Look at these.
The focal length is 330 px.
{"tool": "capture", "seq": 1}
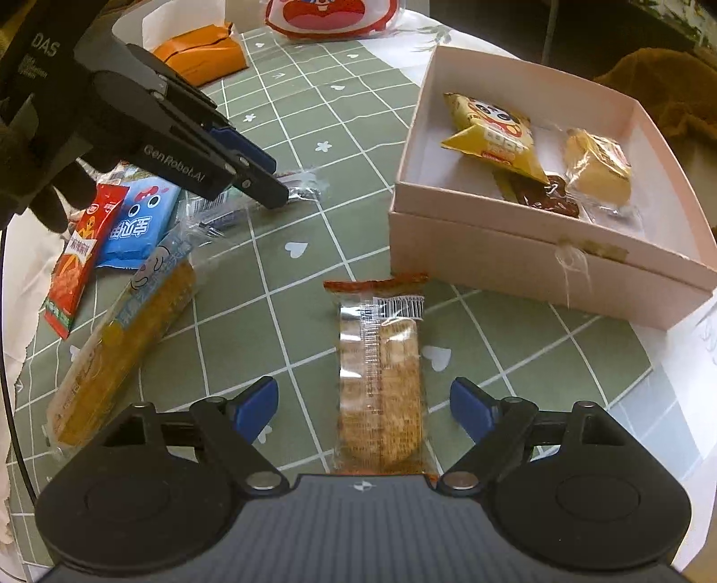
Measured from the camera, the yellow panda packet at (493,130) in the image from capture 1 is 20.4 cm away.
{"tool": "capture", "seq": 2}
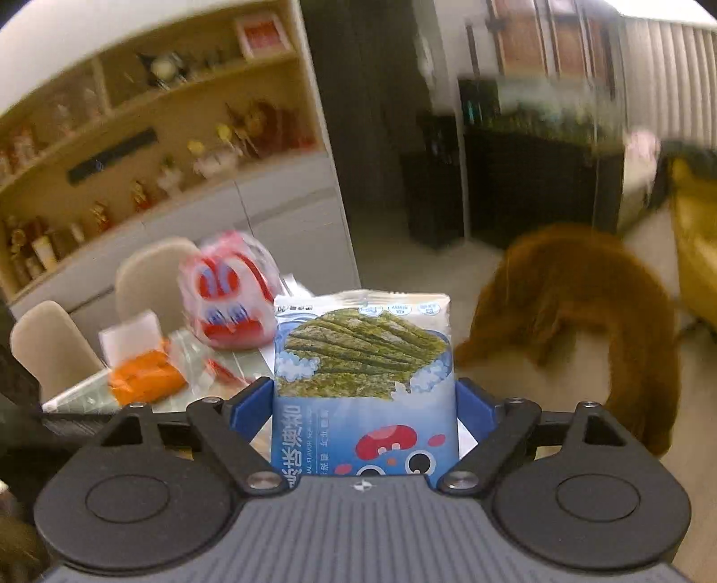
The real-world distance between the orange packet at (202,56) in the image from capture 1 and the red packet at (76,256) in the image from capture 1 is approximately 33.0 cm.
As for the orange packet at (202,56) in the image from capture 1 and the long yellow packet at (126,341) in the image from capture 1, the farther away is the orange packet.
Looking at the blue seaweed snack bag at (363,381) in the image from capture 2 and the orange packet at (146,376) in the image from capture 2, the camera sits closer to the blue seaweed snack bag.
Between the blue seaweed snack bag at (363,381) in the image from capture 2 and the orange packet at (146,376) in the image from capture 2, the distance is 59.5 cm.
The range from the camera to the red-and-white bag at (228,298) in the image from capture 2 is 58.5 cm.
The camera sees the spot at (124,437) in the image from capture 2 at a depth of 6.7 cm.
